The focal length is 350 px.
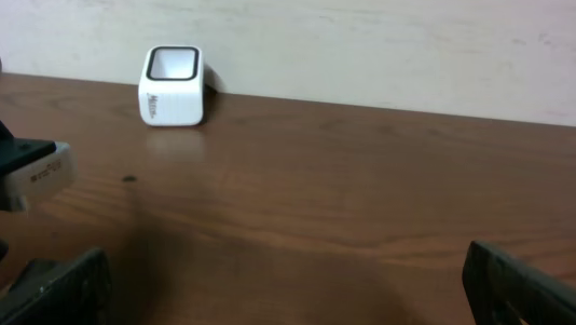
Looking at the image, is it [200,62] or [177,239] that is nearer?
[177,239]

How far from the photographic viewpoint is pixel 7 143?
0.188 metres

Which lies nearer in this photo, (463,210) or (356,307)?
(356,307)

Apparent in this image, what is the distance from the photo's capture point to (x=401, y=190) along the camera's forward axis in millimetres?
402

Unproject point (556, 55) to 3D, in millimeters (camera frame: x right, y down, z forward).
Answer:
(394, -157, 512)

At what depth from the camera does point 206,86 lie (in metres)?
0.604

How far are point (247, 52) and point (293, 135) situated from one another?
173mm

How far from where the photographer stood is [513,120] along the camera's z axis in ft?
1.890

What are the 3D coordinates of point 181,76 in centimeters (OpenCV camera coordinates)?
(-15.0, -12.2, 48.6)

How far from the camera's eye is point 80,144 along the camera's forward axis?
0.446m

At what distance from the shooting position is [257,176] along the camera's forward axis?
40.9 cm

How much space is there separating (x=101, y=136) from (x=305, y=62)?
32.1 cm

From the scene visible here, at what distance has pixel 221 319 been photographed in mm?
260

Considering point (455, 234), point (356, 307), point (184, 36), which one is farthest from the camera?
point (184, 36)

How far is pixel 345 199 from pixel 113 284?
0.234 m

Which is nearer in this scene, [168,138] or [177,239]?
[177,239]

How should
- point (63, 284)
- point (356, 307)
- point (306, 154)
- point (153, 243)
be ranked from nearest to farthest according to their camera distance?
point (63, 284)
point (356, 307)
point (153, 243)
point (306, 154)

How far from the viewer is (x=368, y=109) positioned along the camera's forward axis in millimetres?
584

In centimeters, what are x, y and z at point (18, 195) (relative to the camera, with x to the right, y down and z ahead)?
(-13.7, 1.7, 17.4)

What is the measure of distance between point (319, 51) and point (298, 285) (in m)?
0.381

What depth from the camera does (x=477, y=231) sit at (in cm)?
35.2

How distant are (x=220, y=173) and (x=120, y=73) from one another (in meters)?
0.342
